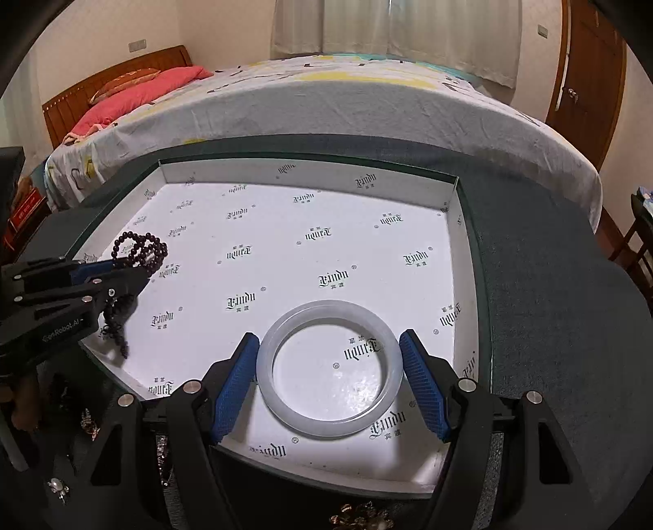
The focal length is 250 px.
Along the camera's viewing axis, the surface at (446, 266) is 16 cm out.
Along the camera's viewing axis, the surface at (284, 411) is 10 cm out.
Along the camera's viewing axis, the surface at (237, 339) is 13 cm out.
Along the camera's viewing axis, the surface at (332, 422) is 10 cm out.
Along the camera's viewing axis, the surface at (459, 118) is 29 cm out.
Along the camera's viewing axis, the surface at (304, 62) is 85 cm out.
